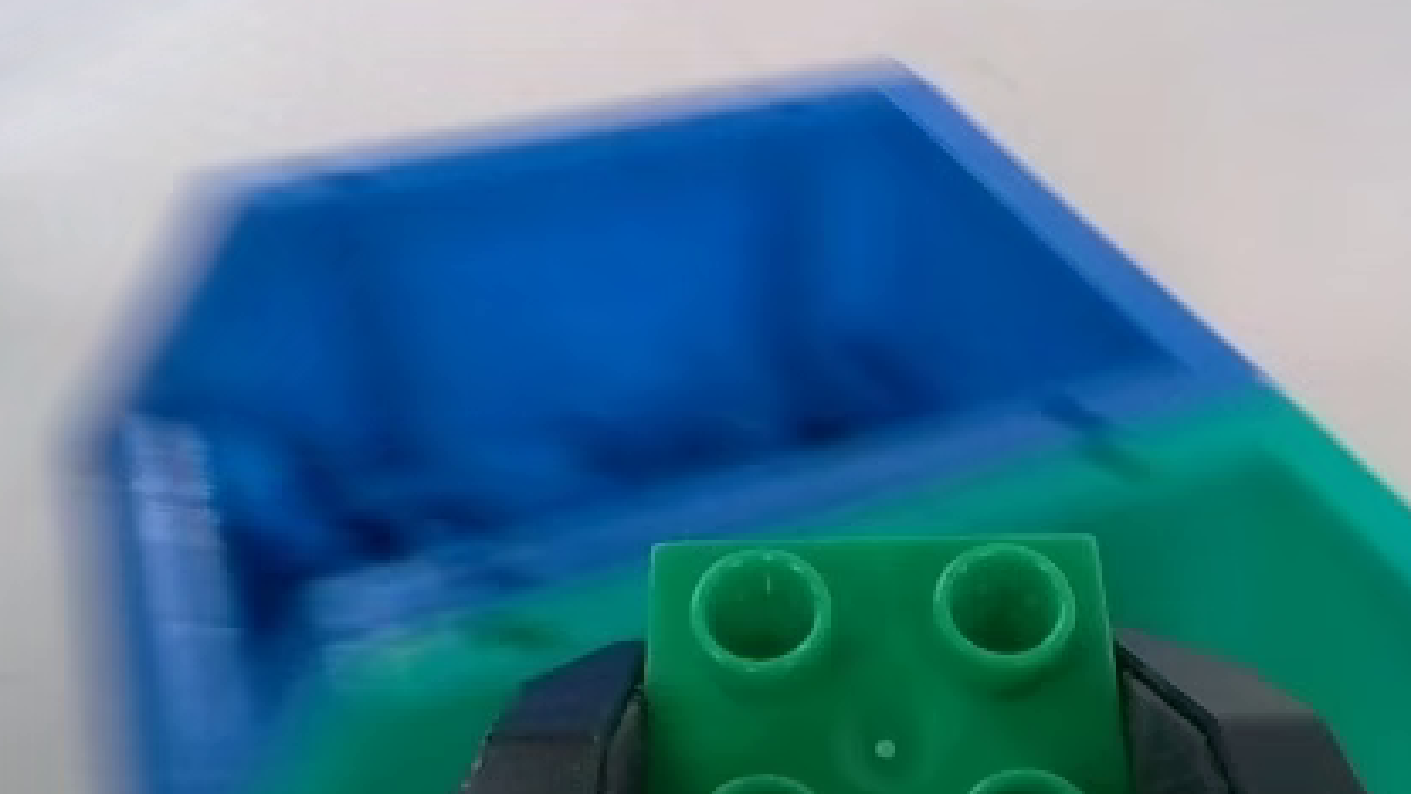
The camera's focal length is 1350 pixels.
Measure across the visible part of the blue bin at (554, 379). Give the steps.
Actual size ≈ 16.9 cm
Opposite edges: (119, 586), (1014, 161)
Size in pixels = √((1014 − 119)² + (586 − 161)²) = 991 px
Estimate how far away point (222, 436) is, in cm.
23.8
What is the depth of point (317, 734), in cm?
15.0
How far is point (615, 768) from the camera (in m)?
0.076
